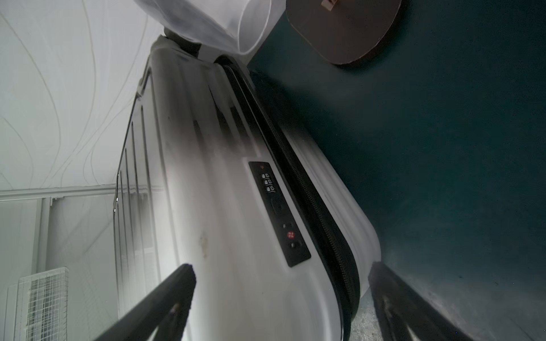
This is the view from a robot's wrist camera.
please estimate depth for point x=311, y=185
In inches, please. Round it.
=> Depth: 7 in.
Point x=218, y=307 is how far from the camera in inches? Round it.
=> Maybe 4 in.
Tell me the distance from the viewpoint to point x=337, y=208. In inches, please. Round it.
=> Point x=337, y=208 sits about 7 in away.
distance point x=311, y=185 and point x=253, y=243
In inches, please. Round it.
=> Best guess: 3 in.
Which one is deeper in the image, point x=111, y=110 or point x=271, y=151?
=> Probably point x=111, y=110.
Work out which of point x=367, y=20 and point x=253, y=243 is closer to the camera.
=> Point x=253, y=243, I think.
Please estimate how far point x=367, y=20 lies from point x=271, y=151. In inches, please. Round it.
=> Around 8 in, point to point.
